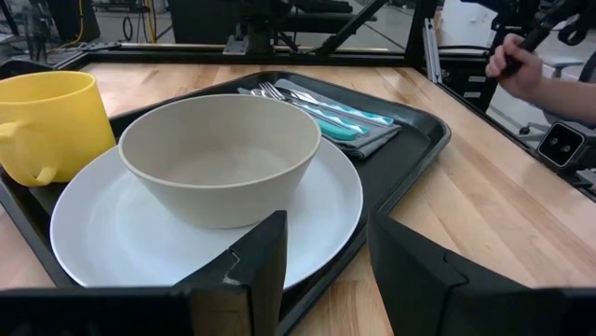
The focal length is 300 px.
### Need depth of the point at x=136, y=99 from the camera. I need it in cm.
50.4 centimetres

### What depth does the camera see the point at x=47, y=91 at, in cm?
30.8 centimetres

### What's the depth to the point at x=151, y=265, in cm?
22.3 centimetres

